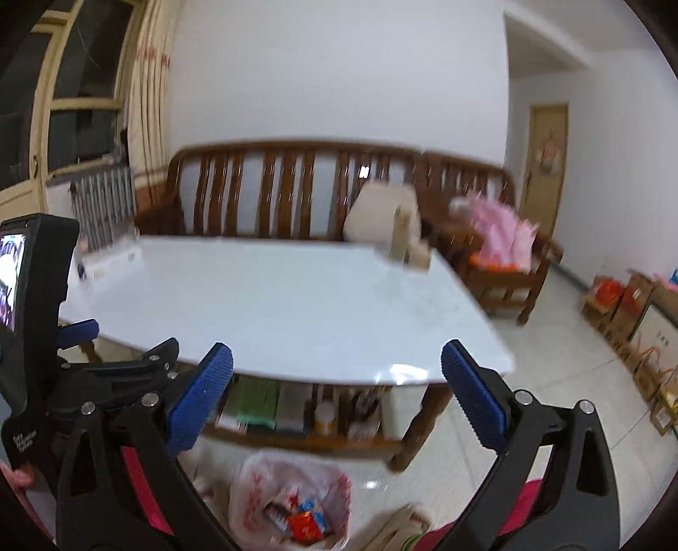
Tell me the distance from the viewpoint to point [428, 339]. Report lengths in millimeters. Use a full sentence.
The range from the camera to point [428, 339] is 387 mm.
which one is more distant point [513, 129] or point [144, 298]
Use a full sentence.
Between point [513, 129] and point [144, 298], the greater distance from the camera belongs to point [513, 129].
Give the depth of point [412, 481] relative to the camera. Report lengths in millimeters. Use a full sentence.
The camera sees point [412, 481] at a depth of 555 mm.
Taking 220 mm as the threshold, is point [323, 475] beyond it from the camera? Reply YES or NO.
YES
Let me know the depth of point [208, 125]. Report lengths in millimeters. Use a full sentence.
As far as I can tell, point [208, 125] is 1371 mm from the camera.
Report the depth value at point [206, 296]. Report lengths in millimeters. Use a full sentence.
Point [206, 296] sits 461 mm from the camera.
